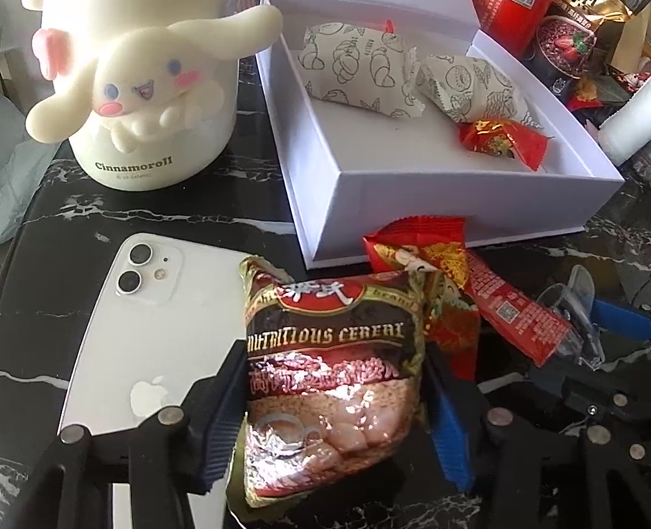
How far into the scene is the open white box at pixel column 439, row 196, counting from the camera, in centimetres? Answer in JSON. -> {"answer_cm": 14.1}
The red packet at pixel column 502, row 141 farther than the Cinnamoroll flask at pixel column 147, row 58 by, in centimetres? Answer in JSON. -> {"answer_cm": 13.1}
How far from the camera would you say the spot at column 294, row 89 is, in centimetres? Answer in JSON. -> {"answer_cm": 15.5}
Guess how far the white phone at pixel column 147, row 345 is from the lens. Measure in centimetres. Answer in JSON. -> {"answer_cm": 12.4}
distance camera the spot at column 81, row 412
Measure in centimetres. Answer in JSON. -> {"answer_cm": 10.4}
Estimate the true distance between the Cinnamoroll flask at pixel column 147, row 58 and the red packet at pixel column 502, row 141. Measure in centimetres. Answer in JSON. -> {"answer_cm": 22.9}
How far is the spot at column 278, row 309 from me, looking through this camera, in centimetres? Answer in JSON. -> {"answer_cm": 10.7}
